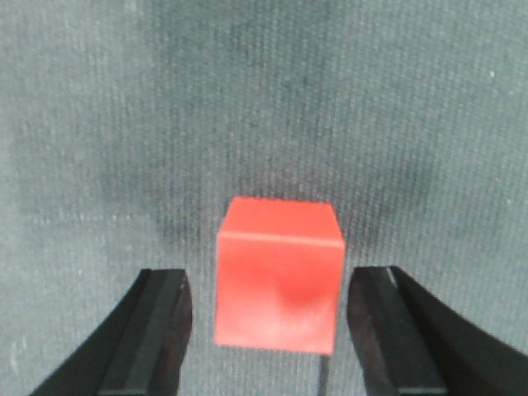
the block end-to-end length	1.8 inches
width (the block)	1.3 inches
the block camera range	4.1 inches
